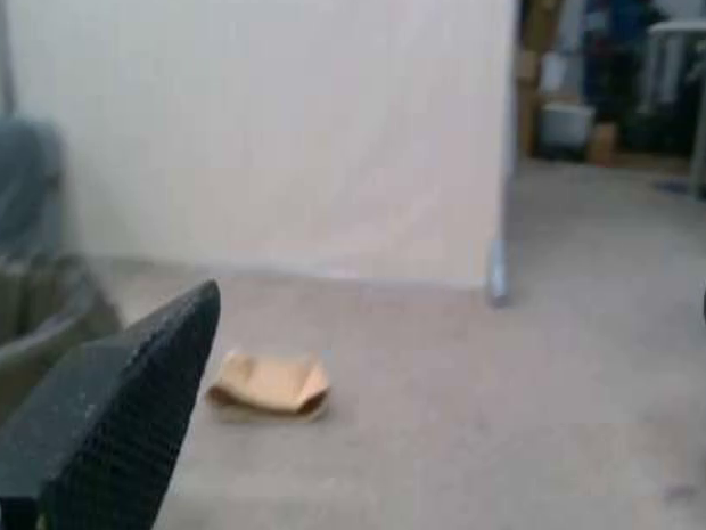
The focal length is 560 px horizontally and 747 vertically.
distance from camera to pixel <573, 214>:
8.4 feet.
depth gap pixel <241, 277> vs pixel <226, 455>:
2.3 feet.
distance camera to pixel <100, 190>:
5.5 feet.
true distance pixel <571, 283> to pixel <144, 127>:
4.2 feet.
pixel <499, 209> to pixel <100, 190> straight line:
3.7 feet.
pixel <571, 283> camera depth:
5.3 feet.
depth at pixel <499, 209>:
5.0 feet.
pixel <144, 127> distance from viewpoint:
5.3 feet.
